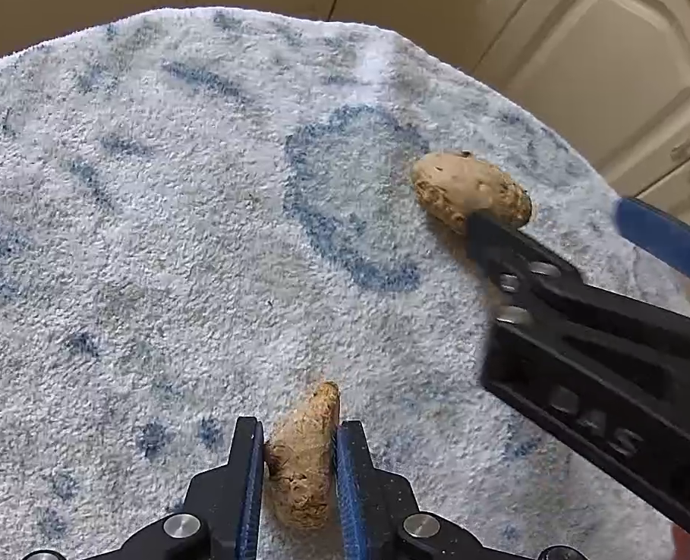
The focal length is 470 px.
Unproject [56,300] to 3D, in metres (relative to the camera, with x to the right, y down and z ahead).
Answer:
(-0.075, 0.004, 0.107)

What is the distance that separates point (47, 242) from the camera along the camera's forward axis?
11.2cm

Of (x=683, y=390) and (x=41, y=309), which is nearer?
(x=683, y=390)

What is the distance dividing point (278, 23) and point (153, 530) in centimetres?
18.1

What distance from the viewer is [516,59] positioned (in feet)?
2.597

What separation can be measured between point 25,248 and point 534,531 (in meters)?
0.175

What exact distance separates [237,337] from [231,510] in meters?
0.052

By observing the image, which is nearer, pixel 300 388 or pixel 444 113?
pixel 300 388

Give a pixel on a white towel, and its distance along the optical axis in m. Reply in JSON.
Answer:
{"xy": [51, 272], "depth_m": 0.109}

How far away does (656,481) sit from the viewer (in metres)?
0.056

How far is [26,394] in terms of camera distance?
9.6 centimetres

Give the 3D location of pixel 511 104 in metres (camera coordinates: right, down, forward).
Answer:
(0.078, -0.082, 0.199)

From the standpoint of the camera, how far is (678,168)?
64.9cm

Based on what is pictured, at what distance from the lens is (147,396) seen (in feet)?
0.350

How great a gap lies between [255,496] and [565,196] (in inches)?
6.73

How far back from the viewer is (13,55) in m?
0.129

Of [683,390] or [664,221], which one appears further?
[664,221]

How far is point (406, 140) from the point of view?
165 millimetres
